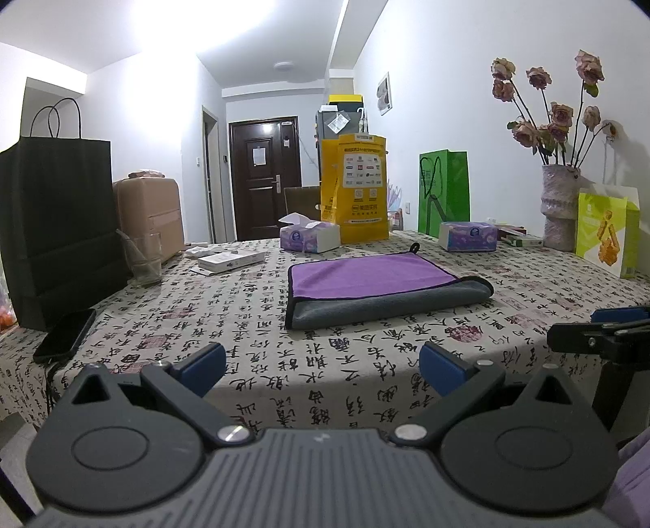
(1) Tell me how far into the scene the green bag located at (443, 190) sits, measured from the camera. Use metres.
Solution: 0.832 m
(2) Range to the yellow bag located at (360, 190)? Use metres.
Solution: 0.809 m
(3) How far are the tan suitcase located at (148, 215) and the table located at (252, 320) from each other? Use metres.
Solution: 0.438 m
